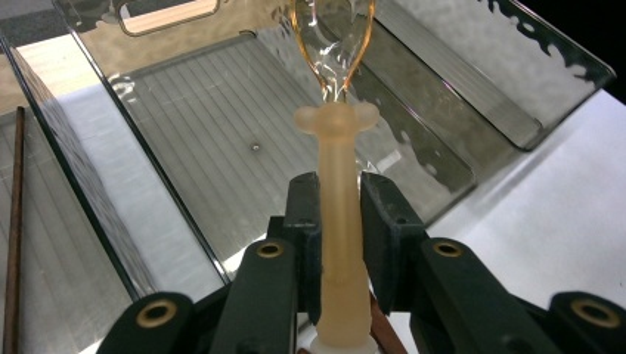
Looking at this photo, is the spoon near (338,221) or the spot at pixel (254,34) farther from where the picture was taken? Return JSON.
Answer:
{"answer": "spot at pixel (254,34)"}
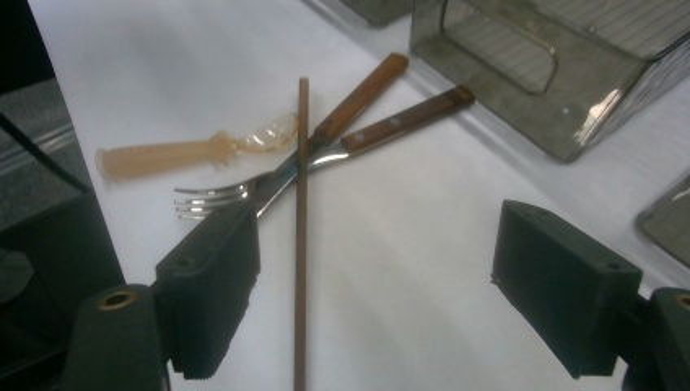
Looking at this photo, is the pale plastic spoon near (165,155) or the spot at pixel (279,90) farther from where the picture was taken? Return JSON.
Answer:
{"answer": "spot at pixel (279,90)"}
